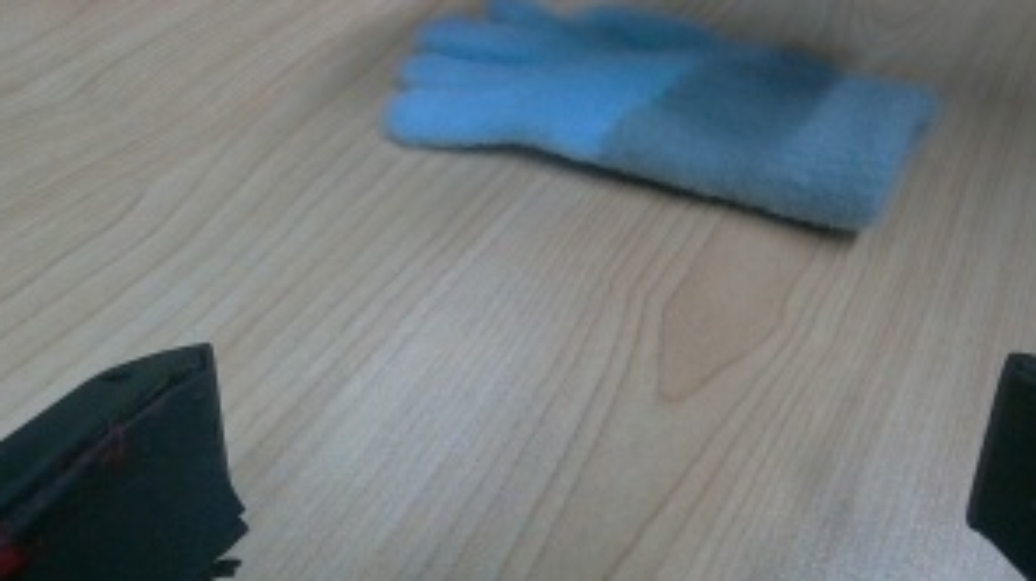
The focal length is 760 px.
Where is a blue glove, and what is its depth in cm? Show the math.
Position in the image: (614, 89)
Endpoints: (413, 56), (908, 153)
Apparent size = √((908 - 413)² + (153 - 56)²) = 504 px
Physical size ≈ 13.2 cm
Distance from the camera = focal length · physical size / apparent size = 760 · 13.2 / 504 = 19.9 cm
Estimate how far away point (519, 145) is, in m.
0.197
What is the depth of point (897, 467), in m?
0.138
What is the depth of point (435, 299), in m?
0.160
